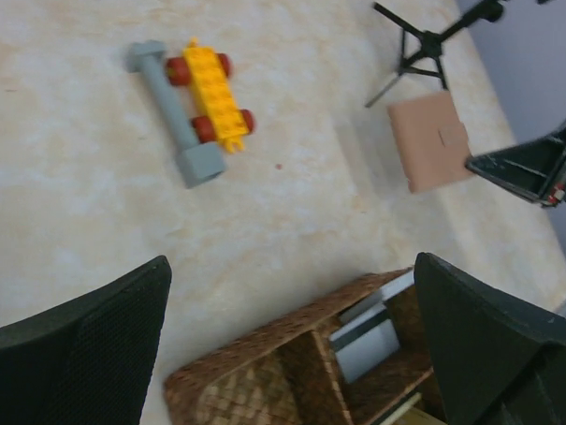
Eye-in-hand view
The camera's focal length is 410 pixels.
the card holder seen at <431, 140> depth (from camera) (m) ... 0.448
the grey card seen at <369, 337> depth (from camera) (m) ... 0.442
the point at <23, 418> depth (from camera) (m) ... 0.068
